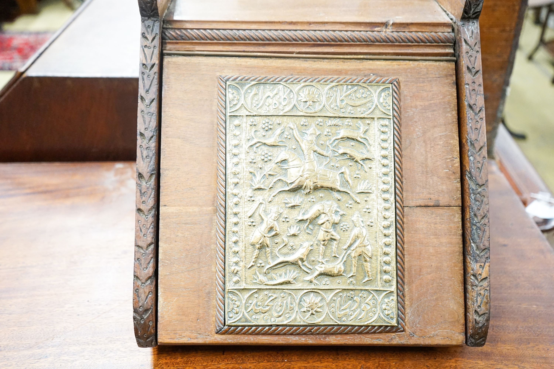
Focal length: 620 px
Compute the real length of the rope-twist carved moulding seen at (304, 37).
About 30.0 cm, I think.

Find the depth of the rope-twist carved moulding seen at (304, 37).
Roughly 63.7 cm.

